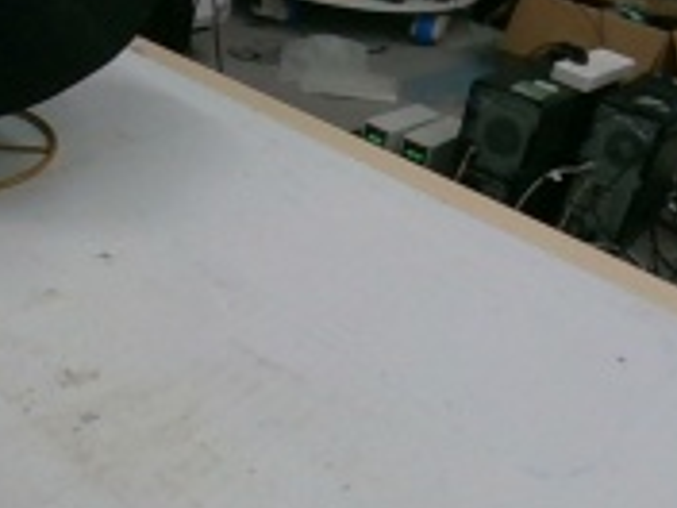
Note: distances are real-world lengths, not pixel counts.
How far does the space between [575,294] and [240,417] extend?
25.9 cm

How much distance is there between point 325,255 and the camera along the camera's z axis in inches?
21.77

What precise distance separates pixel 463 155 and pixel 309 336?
1428 mm

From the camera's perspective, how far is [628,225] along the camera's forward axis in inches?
75.80

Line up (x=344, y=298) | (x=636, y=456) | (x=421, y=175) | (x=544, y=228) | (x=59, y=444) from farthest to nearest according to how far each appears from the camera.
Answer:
(x=421, y=175) > (x=544, y=228) > (x=344, y=298) > (x=636, y=456) > (x=59, y=444)

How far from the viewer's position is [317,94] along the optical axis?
260.4 centimetres

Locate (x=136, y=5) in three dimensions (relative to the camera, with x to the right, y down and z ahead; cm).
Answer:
(-12.8, -15.6, 53.0)

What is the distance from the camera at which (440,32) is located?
324.0 cm

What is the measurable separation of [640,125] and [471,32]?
5.519ft

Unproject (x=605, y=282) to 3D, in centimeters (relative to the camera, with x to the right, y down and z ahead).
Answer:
(17.6, 2.1, 58.3)

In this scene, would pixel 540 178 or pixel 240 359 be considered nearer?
pixel 240 359

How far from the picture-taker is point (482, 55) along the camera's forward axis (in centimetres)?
315.5

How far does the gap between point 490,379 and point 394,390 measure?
5.9 cm

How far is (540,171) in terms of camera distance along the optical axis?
1.835 metres

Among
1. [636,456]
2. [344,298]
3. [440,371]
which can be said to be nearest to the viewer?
[636,456]

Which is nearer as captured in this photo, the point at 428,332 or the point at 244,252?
the point at 428,332

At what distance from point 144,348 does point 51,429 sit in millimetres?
77

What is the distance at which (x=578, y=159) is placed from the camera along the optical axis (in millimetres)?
1894

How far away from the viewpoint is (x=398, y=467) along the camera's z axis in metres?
0.401

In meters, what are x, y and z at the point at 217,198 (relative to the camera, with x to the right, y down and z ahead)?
(-0.088, -0.039, 0.597)

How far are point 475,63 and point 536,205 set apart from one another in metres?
1.285

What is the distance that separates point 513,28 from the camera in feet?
9.776
